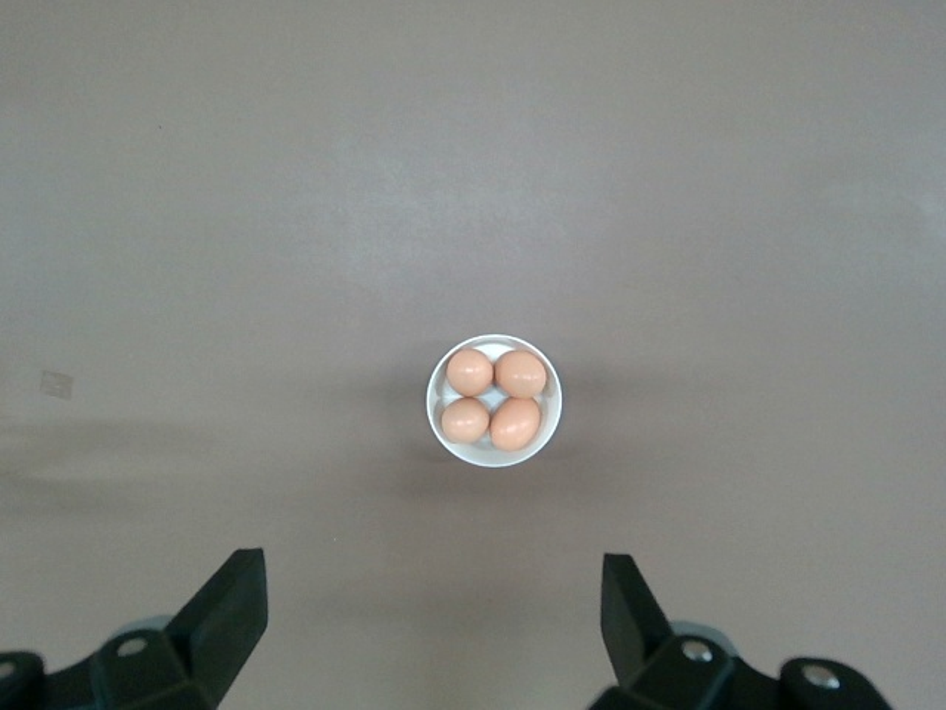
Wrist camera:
left/right shift for the bowl @ column 481, row 451 (centimetres):
right 1.8
claw alignment to the topmost egg @ column 467, row 369 (centimetres):
right 0.6 and up 1.1
the bowl @ column 481, row 451 camera depth (centimetres):
52.0
distance from camera to the topmost egg @ column 467, row 369 (centimetres):
49.6
